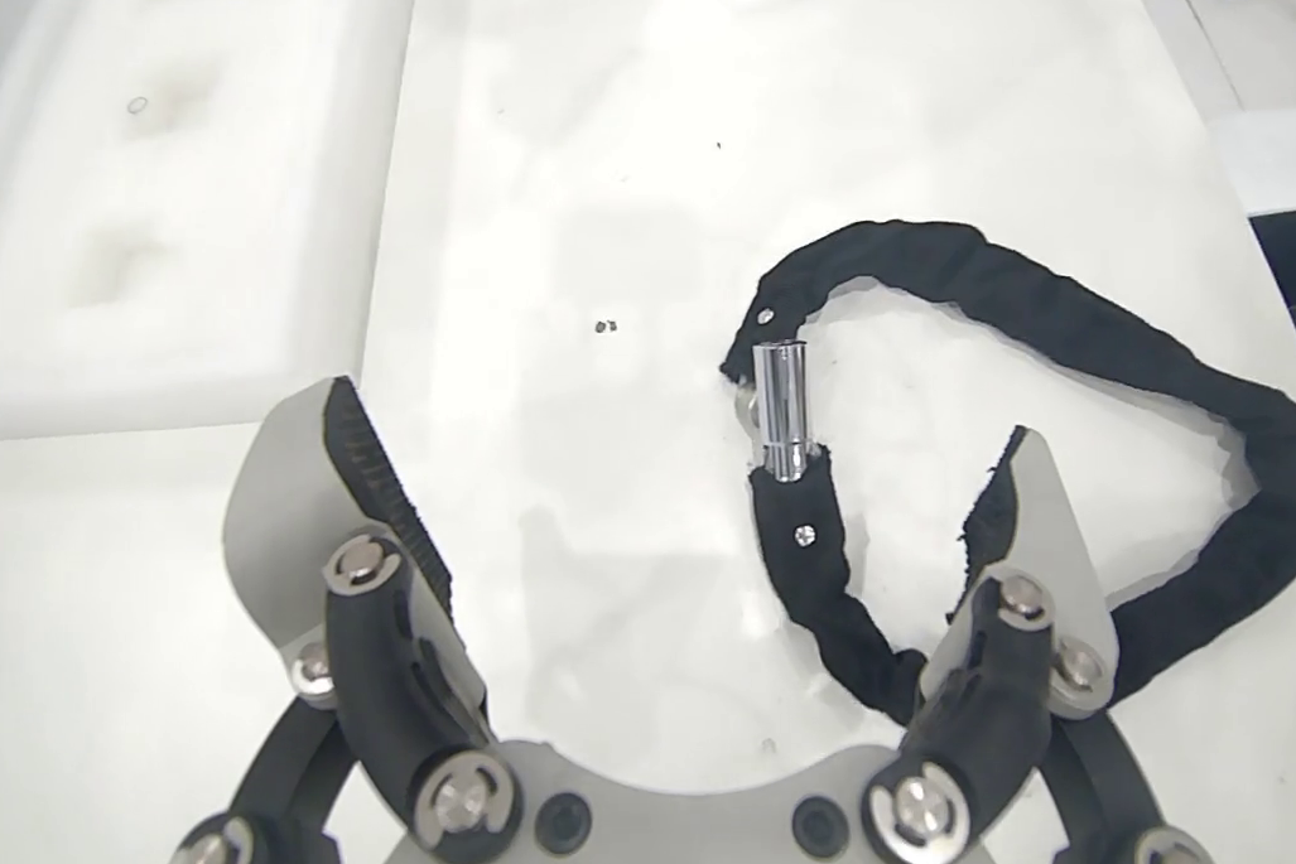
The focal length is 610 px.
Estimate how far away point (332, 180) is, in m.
0.253
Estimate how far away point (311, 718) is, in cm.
7.9
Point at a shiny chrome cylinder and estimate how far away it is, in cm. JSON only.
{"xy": [777, 363], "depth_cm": 20.3}
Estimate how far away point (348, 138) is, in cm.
26.7
